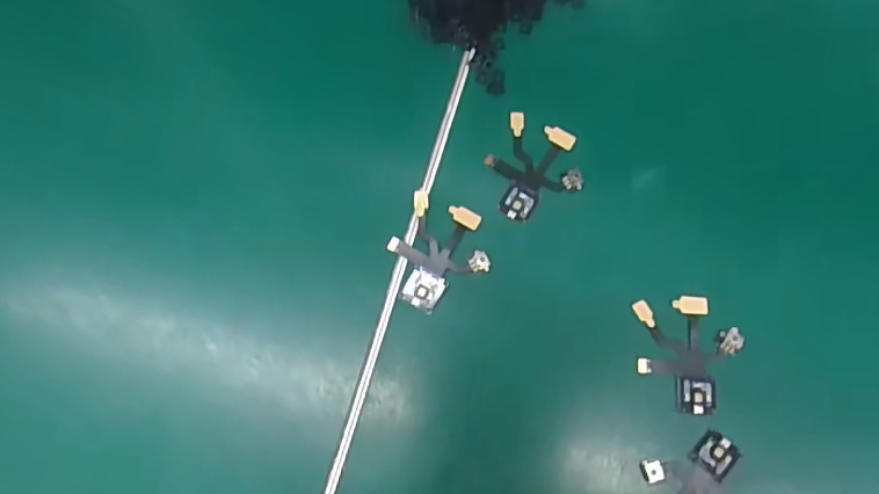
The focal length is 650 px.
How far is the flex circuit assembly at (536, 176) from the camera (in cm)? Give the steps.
Endpoints: (523, 112), (523, 222)
Actual span ≈ 3.6 cm
Span in the image = 222 − 112 = 110 px
Depth = focal length × actual span ÷ span in the image = 650 × 3.6 ÷ 110 = 21.3 cm
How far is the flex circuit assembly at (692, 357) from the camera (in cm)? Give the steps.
Endpoints: (690, 295), (690, 414)
Actual span ≈ 3.6 cm
Span in the image = 414 − 295 = 119 px
Depth = focal length × actual span ÷ span in the image = 650 × 3.6 ÷ 119 = 19.7 cm
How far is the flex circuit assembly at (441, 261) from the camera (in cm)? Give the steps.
Endpoints: (466, 207), (414, 307)
Actual span ≈ 3.6 cm
Span in the image = √((466 − 414)² + (307 − 207)²) = 113 px
Depth = focal length × actual span ÷ span in the image = 650 × 3.6 ÷ 113 = 20.7 cm
